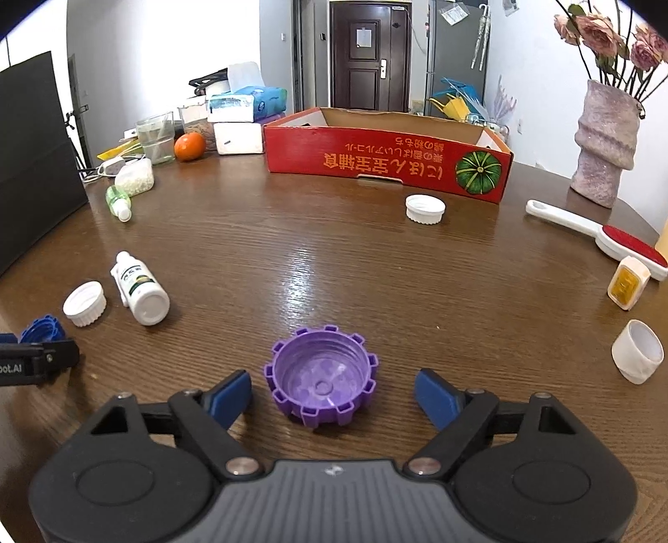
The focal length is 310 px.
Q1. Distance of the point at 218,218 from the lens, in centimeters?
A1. approx. 31.1 centimeters

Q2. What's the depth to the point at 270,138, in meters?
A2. approx. 0.374 meters

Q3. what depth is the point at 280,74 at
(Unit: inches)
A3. approx. 98.1 inches

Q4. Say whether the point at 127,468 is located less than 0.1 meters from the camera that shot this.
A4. yes

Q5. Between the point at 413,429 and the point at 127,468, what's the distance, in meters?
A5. approx. 0.129 meters

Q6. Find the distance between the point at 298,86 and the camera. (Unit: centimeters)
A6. approx. 302.0 centimeters

